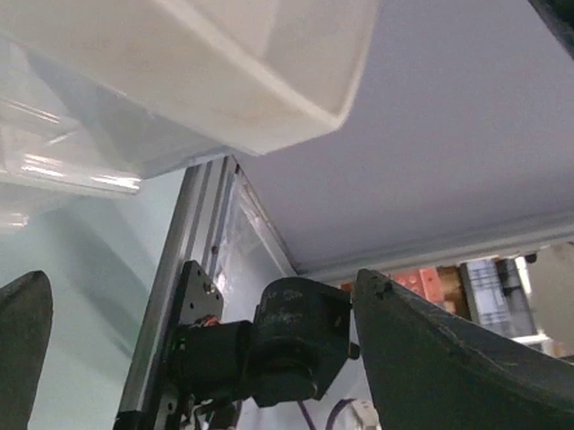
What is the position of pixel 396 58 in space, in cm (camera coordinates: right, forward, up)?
(11.7, 63.4, 17.2)

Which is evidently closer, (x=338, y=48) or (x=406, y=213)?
(x=338, y=48)

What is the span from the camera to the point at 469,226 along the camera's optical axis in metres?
0.795

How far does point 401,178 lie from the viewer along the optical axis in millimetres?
744

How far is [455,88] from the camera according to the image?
2.153 feet

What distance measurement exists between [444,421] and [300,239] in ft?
2.376

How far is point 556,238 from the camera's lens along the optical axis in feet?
2.548

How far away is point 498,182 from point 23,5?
28.51 inches

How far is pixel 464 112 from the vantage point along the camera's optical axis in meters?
0.677

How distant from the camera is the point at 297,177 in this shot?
2.449 feet

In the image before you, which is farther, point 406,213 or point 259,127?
point 406,213

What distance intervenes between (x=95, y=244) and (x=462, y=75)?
0.447 meters

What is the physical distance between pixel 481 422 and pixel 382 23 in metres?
0.576

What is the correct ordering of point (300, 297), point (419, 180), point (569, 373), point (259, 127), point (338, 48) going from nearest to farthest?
point (569, 373)
point (259, 127)
point (338, 48)
point (300, 297)
point (419, 180)

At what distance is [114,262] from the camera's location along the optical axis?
1.409ft

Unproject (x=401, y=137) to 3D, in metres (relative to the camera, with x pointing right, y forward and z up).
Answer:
(0.135, 0.702, 0.094)

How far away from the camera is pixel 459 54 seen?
62.9 cm

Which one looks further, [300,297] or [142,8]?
[300,297]

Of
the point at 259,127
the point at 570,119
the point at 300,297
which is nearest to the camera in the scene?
the point at 259,127

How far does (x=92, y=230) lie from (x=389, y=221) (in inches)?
18.75

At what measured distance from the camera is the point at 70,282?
37.5 centimetres

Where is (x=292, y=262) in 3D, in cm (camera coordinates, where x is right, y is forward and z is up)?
(0.6, 84.8, -7.2)

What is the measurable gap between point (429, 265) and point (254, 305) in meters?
0.287
